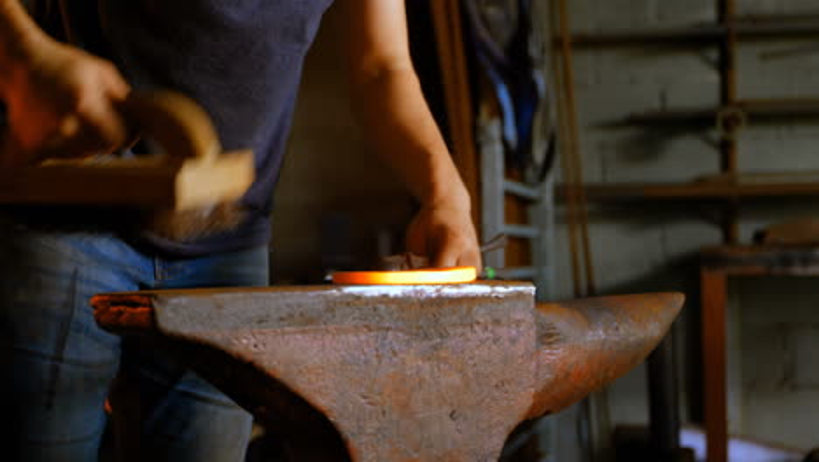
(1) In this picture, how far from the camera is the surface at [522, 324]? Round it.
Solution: 112 centimeters.
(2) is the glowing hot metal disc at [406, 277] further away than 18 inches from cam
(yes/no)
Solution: Yes.
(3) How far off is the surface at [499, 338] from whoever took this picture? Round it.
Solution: 111 centimeters.
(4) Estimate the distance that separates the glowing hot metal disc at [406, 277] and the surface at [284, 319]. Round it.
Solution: 17 centimeters.
